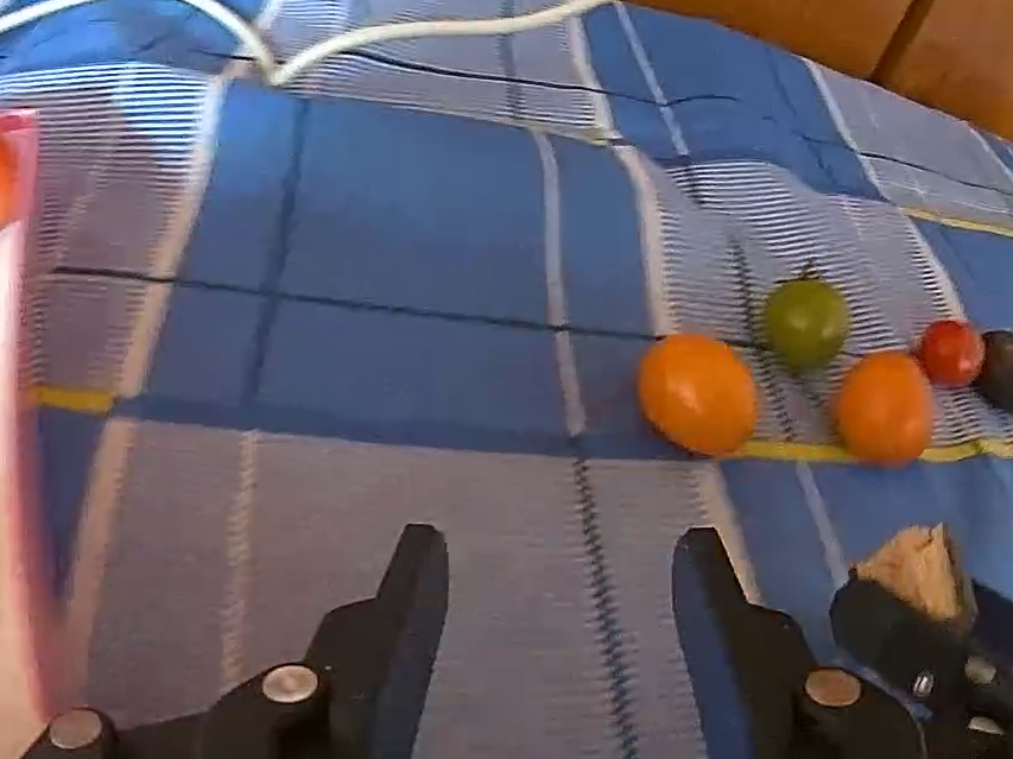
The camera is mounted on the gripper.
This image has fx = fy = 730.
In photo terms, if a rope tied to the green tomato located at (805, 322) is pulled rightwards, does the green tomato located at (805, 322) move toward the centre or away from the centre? away from the centre
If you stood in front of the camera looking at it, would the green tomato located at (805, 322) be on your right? no
